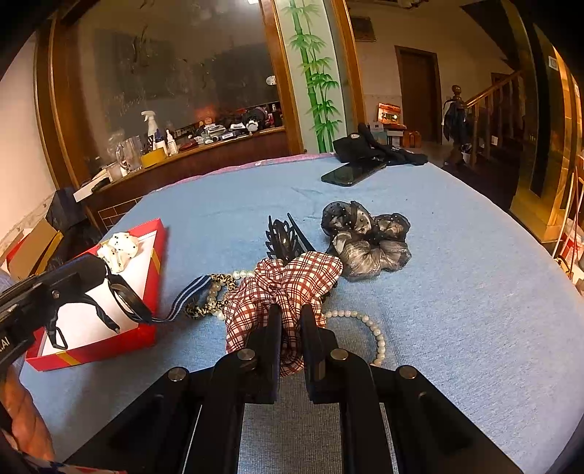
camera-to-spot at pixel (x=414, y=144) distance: 129.2 in
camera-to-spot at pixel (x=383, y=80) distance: 114.5 in
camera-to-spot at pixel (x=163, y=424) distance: 1.6 in
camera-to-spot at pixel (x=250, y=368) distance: 2.8 in
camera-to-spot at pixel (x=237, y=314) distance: 4.8 in
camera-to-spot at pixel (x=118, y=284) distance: 5.3 in
